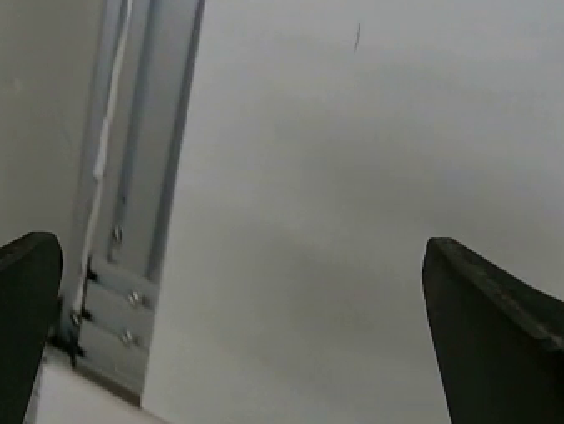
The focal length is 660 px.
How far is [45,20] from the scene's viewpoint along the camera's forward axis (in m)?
0.35

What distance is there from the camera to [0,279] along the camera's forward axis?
118mm

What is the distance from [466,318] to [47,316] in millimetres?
88

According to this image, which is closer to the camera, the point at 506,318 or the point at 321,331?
the point at 506,318

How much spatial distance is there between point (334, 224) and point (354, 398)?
0.309ft

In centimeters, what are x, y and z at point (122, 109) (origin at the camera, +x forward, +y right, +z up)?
(38.7, -9.5, 6.1)

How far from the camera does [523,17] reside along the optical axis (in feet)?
0.88

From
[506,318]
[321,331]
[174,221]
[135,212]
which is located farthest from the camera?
[135,212]

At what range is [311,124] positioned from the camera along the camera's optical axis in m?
0.32

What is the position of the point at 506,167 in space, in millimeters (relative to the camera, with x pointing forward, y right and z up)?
(287, 97, 19)

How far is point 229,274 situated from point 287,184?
0.212 feet

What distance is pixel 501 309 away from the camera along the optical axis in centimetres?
10.2

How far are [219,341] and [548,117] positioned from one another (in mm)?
211

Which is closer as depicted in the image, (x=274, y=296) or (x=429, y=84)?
(x=429, y=84)

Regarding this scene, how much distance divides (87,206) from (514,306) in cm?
35.5

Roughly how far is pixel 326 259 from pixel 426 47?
0.377 feet

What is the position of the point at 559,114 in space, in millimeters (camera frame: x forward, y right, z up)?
(272, 115, 41)

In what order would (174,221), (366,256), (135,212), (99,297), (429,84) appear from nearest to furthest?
1. (429,84)
2. (366,256)
3. (174,221)
4. (135,212)
5. (99,297)

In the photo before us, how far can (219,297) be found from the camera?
36.8cm

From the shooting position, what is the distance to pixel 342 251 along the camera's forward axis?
0.33 m

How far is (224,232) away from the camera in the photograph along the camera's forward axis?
0.36 m

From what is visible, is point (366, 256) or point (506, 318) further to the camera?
point (366, 256)

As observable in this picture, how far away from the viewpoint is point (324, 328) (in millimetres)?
345
